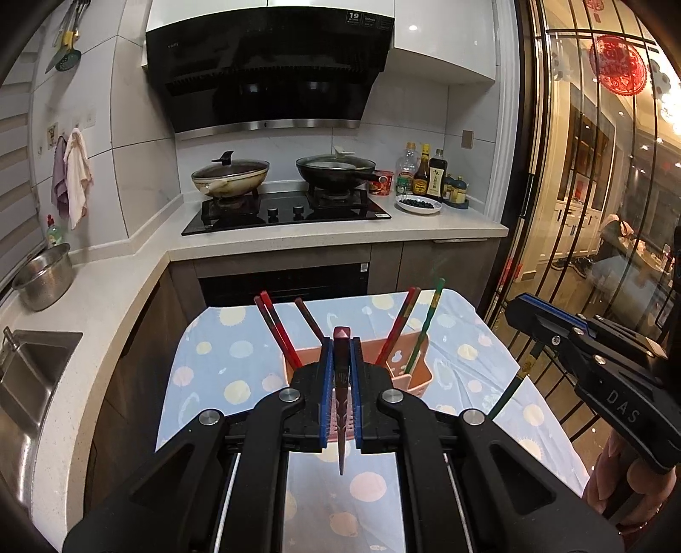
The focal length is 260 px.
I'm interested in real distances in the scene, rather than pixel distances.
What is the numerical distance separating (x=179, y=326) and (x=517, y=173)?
4.837 ft

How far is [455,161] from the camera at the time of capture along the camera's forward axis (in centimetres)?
124.8

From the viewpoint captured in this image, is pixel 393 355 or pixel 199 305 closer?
pixel 393 355

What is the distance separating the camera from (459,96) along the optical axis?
106.5 centimetres

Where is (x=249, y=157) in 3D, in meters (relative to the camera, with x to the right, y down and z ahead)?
(-0.448, -0.582, 1.137)

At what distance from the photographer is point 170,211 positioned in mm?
973

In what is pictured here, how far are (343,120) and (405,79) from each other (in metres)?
0.452

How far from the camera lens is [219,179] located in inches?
31.60

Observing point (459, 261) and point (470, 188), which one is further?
point (470, 188)

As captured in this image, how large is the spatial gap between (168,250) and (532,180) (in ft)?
4.543

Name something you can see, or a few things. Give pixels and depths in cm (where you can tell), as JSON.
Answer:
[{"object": "sink", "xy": [25, 374]}, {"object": "barred glass door", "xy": [596, 212]}, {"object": "counter", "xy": [297, 238], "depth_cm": 78.9}, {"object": "dotted blue tablecloth", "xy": [221, 353], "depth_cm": 45.5}, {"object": "pink perforated basket", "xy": [419, 374], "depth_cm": 34.3}, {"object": "dark red chopstick", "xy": [341, 408]}]

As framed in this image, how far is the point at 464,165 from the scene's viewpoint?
117.8 cm

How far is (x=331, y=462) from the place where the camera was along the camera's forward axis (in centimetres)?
29.9

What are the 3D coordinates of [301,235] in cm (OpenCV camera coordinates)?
(-12.3, -12.6, 79.6)

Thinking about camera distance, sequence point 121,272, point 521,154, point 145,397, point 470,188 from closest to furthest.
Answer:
point 145,397 < point 121,272 < point 521,154 < point 470,188

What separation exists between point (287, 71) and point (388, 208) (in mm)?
714

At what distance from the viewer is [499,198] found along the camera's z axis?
0.984m

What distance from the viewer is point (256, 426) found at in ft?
0.211
